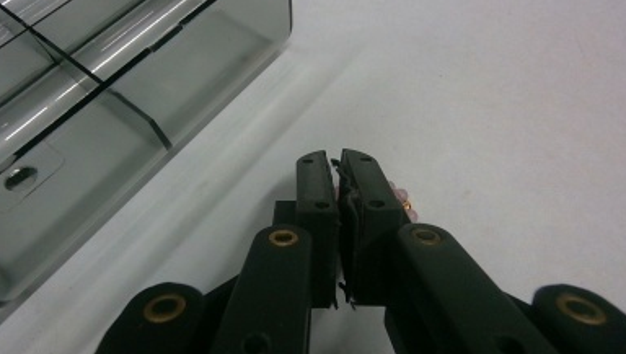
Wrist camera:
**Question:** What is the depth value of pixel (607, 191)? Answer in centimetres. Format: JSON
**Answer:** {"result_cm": 11.4}

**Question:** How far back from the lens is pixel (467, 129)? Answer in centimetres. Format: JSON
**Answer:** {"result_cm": 12.4}

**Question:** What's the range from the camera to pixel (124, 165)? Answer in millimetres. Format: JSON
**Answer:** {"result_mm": 98}

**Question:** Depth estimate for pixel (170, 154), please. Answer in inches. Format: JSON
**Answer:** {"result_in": 4.7}

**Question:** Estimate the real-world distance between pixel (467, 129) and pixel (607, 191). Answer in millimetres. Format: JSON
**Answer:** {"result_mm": 46}

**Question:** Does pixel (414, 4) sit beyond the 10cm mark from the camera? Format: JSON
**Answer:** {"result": true}

